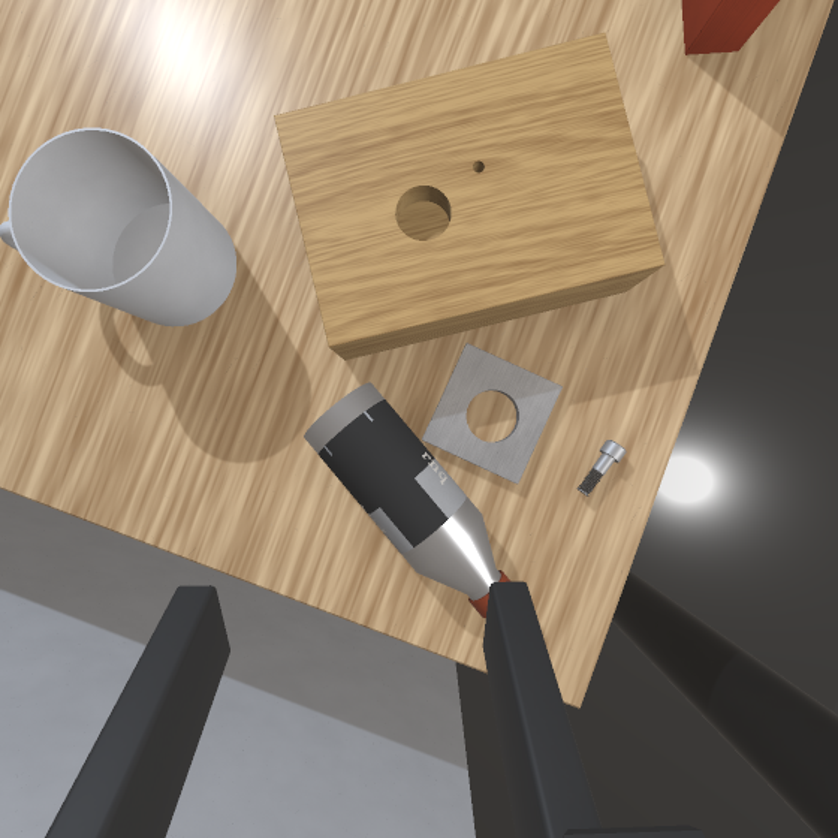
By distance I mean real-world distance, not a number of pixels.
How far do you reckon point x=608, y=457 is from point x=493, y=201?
Around 7 inches.
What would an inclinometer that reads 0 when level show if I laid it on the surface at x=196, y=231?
Around 90 degrees.
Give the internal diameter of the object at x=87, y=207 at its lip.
Around 4 inches.
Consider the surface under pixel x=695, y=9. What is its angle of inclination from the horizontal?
Around 90 degrees.
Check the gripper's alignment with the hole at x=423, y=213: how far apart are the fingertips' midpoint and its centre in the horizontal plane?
Around 7 inches.
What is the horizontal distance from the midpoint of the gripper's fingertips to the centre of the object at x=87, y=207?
Around 9 inches.
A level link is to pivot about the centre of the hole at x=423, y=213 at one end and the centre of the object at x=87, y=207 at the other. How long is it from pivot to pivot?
Around 7 inches.
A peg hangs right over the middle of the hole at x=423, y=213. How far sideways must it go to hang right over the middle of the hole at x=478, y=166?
Around 2 inches.
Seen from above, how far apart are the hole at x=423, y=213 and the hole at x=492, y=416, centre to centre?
Around 5 inches.
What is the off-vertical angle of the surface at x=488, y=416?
Around 90 degrees.
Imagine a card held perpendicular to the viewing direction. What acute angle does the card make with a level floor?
Around 2 degrees.
